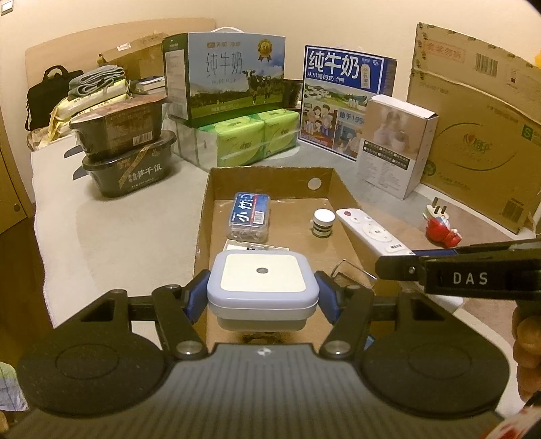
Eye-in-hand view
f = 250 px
Question: Is the spot at pixel column 208, row 322 nearer to the camera than the white carton seen at column 395, row 142, or the other way round? Reply in plain English. It may not be in the frame, in which case answer "skip".
Answer: Between the white carton seen at column 395, row 142 and the spot at pixel column 208, row 322, the one closer to the camera is the spot at pixel column 208, row 322.

Question: Can you see whether the spot at pixel column 356, row 324 or the spot at pixel column 337, row 48 is farther from the camera? Reply in plain English.
Answer: Depth comparison of the spot at pixel column 356, row 324 and the spot at pixel column 337, row 48: the farther is the spot at pixel column 337, row 48.

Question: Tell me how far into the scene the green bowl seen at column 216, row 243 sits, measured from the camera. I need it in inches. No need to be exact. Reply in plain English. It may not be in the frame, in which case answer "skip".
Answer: skip

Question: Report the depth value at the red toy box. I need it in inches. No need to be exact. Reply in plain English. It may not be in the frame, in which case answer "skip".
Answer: skip

